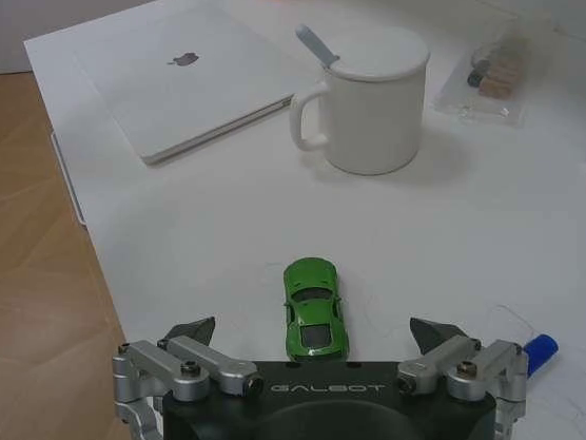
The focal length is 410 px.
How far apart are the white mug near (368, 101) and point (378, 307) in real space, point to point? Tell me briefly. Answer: Around 0.156 meters, point to point.
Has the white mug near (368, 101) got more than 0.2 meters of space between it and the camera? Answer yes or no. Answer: Yes
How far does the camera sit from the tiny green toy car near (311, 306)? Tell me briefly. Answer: 0.262 meters from the camera.
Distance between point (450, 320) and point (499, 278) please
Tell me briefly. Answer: Estimated: 0.052 meters.
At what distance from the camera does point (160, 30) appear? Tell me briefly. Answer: It's 0.596 meters away.
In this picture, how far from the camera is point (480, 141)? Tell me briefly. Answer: Roughly 0.390 meters.
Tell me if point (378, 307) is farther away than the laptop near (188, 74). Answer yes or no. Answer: No
